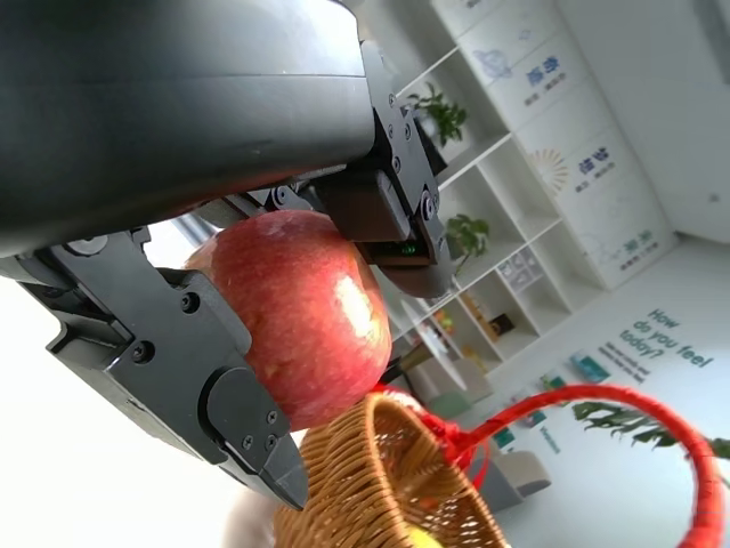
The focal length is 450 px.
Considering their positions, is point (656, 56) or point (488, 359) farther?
point (488, 359)

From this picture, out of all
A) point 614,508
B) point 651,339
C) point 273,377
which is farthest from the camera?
point 651,339

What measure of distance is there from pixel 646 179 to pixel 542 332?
4.902 feet

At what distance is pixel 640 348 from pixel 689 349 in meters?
0.31

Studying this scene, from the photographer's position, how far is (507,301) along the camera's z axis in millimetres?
4076

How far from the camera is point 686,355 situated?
2904 millimetres

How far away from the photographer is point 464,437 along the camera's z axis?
354 millimetres

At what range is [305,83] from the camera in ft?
0.27

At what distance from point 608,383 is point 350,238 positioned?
11.551ft

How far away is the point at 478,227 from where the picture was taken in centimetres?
387.6

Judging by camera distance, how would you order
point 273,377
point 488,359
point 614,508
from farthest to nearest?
point 488,359, point 614,508, point 273,377

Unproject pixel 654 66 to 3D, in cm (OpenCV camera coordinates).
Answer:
(173.9, -127.5, 274.8)

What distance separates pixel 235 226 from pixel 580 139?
384.5 cm

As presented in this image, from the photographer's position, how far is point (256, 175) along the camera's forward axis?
0.253 feet

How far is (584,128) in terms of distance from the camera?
3.44 metres

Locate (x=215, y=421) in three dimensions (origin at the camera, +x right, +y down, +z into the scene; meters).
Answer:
(-0.033, 0.031, 0.094)

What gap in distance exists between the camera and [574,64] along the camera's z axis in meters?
3.29

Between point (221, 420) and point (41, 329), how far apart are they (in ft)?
0.61

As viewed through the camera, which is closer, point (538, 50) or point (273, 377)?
point (273, 377)

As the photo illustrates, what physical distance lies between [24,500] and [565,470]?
3.23 metres

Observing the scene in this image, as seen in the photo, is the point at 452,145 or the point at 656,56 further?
the point at 452,145

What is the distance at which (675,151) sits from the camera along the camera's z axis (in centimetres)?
307.5

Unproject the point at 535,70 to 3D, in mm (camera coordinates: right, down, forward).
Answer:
(1206, -1498, 3294)
